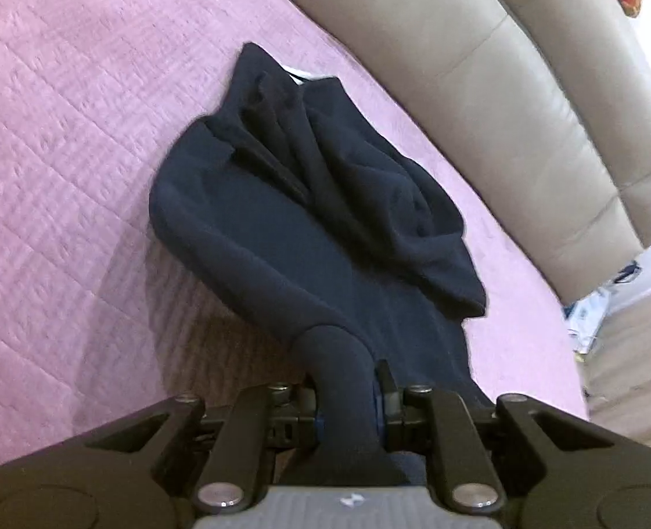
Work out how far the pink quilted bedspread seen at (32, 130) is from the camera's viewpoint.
0.284m.
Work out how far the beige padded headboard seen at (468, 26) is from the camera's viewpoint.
0.830m.
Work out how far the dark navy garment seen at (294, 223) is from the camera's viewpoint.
0.480m.
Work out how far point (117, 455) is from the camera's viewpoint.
0.067m.
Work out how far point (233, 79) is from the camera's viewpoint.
0.529m.
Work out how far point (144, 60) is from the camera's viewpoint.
0.421m.
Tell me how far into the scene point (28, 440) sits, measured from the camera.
0.199m.
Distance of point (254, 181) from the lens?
0.466m.
